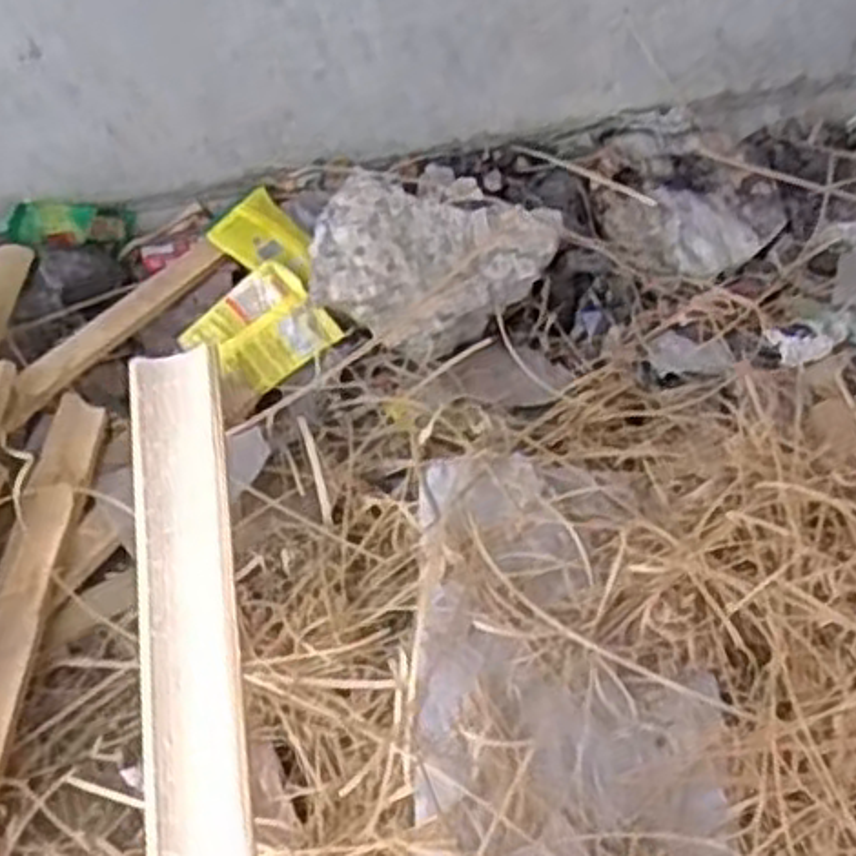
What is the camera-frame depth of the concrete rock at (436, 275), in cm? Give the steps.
Edges: (309, 251), (557, 251)
True size across the line of sight ≈ 24.0 cm
Size in pixels = 557 − 309 = 248 px
Focal length ≈ 1160 px
Distance = focal length × true size ÷ size in pixels = 1160 × 24.0 ÷ 248 = 112.3 cm
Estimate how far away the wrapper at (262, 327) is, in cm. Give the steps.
Edges: (184, 350), (281, 264)
True size across the line of sight ≈ 12.0 cm
Size in pixels = √((281 − 184)² + (350 − 264)²) = 130 px
Distance = focal length × true size ÷ size in pixels = 1160 × 12.0 ÷ 130 = 107.1 cm
